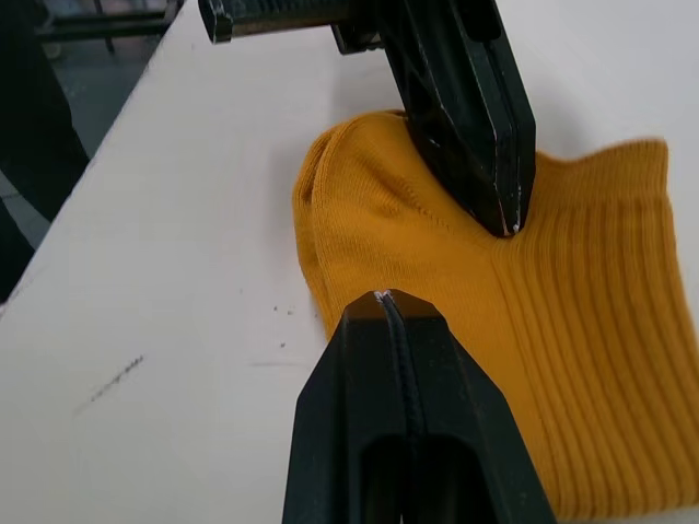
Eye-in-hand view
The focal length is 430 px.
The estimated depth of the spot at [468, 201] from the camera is 13cm.
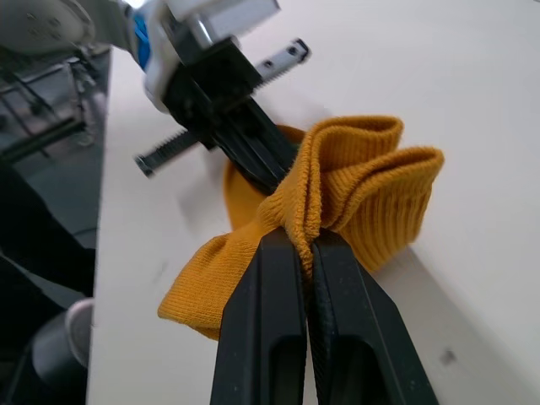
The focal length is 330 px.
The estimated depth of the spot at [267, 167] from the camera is 18cm.
